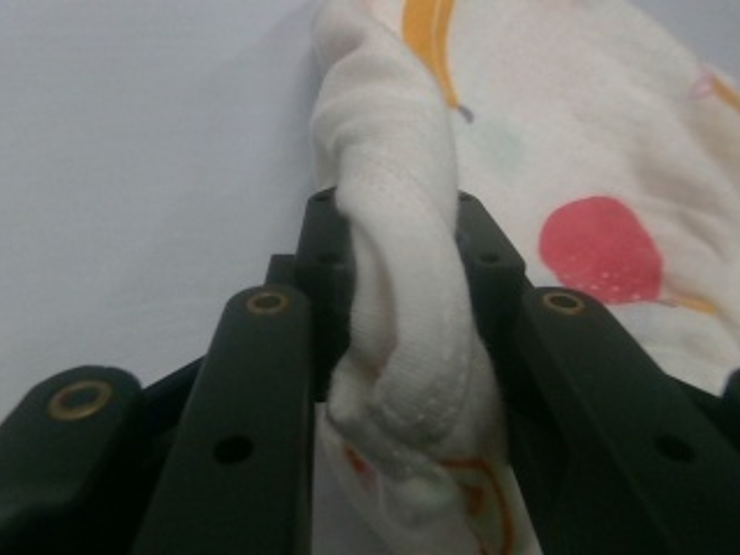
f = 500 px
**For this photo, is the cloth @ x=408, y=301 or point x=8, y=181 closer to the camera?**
The cloth @ x=408, y=301, I think.

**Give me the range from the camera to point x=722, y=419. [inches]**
It's about 2.6 in away.

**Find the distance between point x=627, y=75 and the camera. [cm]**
It's 13.1 cm away.

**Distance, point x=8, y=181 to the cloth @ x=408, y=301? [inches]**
Just about 3.5 in.

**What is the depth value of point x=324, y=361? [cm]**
It's 8.9 cm away.

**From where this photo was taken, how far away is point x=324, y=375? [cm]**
Maybe 8.8 cm.

